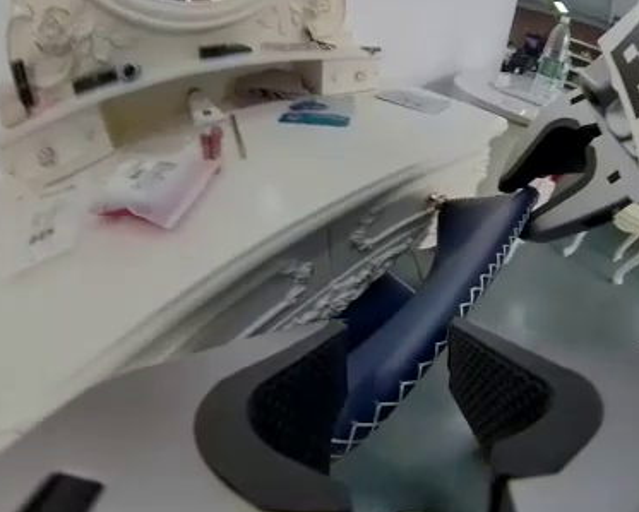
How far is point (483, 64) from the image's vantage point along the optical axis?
0.929 metres

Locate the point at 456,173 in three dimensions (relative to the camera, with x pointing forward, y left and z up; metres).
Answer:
(0.385, -0.233, 0.139)

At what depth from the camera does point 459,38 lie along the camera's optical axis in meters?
0.718

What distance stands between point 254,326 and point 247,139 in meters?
0.240

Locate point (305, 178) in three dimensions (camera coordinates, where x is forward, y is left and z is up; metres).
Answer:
(0.281, 0.017, 0.084)

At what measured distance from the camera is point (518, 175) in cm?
16.9

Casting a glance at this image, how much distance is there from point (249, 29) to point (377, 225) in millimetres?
449

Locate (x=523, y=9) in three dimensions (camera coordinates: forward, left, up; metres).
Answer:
(2.284, -3.398, 4.400)

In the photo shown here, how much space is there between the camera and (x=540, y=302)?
898mm

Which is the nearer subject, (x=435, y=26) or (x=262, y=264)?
(x=262, y=264)

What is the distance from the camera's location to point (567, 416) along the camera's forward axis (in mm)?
35

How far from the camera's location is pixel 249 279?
25.3 cm

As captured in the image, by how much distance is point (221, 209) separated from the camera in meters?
0.252

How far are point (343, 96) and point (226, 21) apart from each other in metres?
0.267

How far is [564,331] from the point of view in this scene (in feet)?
2.618

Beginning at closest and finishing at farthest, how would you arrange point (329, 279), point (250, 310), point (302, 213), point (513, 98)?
point (302, 213) < point (250, 310) < point (329, 279) < point (513, 98)

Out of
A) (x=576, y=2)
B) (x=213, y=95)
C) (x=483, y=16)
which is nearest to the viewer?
(x=213, y=95)

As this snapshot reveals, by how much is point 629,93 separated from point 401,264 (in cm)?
106.7

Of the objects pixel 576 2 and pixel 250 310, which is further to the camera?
pixel 576 2

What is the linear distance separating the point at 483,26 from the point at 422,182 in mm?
1215

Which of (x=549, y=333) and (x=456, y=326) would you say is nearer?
(x=456, y=326)

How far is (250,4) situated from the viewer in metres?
0.351

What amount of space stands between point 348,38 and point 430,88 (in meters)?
0.520
